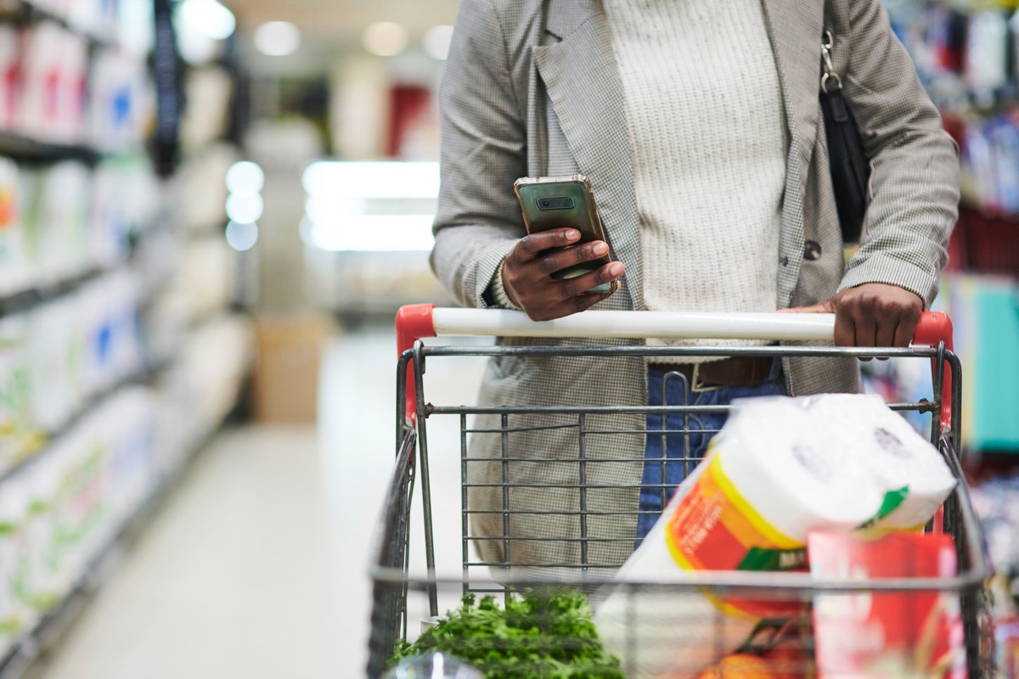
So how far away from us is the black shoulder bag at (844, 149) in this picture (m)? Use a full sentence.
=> In camera coordinates, the black shoulder bag at (844, 149) has a depth of 1.908 metres.
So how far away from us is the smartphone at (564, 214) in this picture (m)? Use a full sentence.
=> In camera coordinates, the smartphone at (564, 214) has a depth of 1.548 metres.
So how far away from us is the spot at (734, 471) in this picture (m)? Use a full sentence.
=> In camera coordinates, the spot at (734, 471) has a depth of 1.319 metres.
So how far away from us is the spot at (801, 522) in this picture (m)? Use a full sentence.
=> In camera coordinates, the spot at (801, 522) has a depth of 1.299 metres.
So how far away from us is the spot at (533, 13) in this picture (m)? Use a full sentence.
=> In camera coordinates, the spot at (533, 13) has a depth of 1.877 metres.
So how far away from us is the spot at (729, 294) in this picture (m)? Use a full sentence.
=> In camera coordinates, the spot at (729, 294) has a depth of 1.865 metres.
